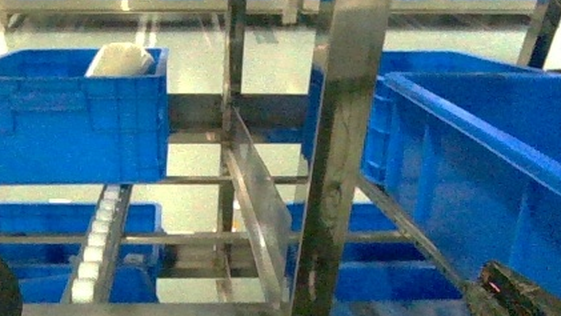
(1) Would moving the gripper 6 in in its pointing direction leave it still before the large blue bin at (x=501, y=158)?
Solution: yes
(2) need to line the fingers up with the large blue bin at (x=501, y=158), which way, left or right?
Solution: right
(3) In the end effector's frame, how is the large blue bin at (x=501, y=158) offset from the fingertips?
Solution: 9.8 in to the right, 6.3 in down, 12.7 in forward
